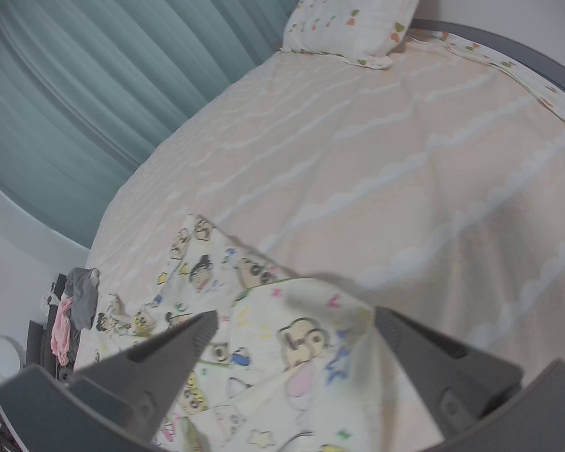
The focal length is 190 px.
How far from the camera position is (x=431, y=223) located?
0.393ft

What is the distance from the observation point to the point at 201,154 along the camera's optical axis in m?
0.44

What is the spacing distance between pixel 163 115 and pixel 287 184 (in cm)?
140.4

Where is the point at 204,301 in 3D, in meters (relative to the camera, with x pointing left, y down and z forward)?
(0.083, 0.081, 0.187)

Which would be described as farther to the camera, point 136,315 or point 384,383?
point 136,315

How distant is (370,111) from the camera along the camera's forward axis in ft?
0.69

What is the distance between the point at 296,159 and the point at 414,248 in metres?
0.17

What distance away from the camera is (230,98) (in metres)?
0.62

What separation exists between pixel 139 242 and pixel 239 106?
458 millimetres

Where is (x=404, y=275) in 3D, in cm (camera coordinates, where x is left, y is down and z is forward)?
(-8.6, 3.6, 11.7)

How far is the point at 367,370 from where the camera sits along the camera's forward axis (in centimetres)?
10.1

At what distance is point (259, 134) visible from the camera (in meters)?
0.32

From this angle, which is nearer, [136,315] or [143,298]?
[136,315]

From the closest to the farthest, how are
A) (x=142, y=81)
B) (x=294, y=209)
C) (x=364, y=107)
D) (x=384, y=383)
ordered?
1. (x=384, y=383)
2. (x=294, y=209)
3. (x=364, y=107)
4. (x=142, y=81)

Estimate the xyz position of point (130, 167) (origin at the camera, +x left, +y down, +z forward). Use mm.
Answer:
(1268, -465, 1276)

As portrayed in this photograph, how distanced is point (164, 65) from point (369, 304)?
150.6 cm

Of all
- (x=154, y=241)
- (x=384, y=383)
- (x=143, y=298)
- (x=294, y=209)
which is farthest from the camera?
(x=154, y=241)

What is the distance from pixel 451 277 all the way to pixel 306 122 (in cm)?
27.1

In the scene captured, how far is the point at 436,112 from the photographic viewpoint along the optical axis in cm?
15.8

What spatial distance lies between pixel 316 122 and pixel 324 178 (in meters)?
0.12

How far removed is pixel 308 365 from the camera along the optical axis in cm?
11.6

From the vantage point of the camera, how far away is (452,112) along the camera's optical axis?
0.15 metres
